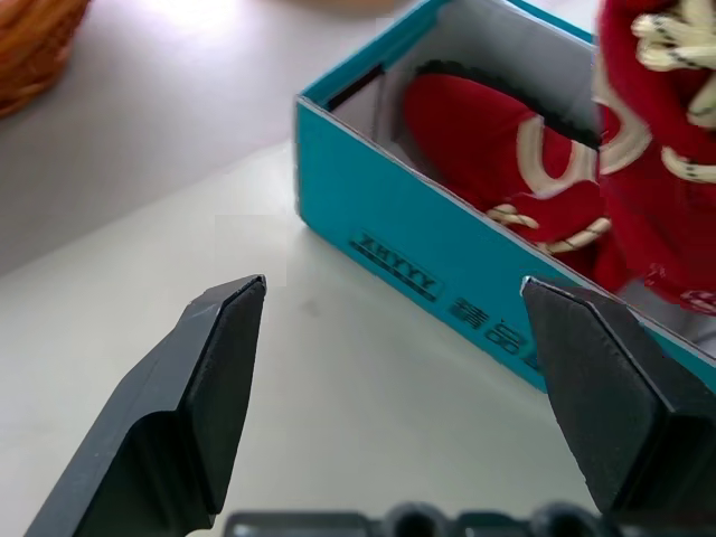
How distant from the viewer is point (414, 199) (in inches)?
6.52

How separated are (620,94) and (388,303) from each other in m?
0.126

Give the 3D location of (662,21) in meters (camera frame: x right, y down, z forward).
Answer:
(0.078, -0.064, 0.112)

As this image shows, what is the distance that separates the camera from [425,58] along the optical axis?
0.239 m

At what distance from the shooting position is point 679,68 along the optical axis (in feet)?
0.381

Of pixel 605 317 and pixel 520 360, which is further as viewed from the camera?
pixel 520 360

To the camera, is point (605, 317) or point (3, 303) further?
point (3, 303)

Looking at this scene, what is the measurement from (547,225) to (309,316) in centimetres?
12.2

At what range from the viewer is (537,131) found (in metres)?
0.215

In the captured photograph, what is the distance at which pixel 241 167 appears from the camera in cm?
24.9

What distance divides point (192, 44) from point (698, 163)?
300mm

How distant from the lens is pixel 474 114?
223mm

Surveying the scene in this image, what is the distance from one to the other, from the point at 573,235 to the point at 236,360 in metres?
0.180

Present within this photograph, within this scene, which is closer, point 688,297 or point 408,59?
point 688,297

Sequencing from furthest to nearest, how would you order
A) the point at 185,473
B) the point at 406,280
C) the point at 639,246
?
1. the point at 406,280
2. the point at 639,246
3. the point at 185,473

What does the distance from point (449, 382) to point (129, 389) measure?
0.159 metres

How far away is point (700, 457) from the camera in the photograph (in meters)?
0.059

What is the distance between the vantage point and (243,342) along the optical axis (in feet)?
0.277

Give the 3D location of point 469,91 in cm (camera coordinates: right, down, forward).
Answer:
(5.6, -9.0, 22.2)

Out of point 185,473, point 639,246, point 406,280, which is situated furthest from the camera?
point 406,280

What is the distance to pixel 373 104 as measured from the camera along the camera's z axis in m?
0.219

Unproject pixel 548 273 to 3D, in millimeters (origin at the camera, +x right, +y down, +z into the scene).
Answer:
(66, 1, 153)

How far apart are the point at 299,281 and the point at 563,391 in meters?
0.150
